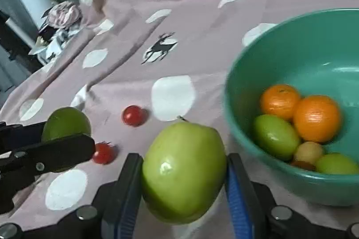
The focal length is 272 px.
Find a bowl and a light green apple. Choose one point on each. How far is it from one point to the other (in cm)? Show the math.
Bowl: at (340, 17), depth ≈ 25.2 cm
Light green apple: at (184, 172), depth ≈ 9.7 cm
Offset across the image ≈ 20.2 cm
Depth offset = 25.2 - 9.7 = 15.5 cm
Distance = √(offset across the image² + depth offset²) = √(20.2² + 15.5²) = 25.5 cm
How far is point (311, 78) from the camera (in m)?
0.289
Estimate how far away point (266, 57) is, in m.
0.278
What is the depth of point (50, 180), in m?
0.341
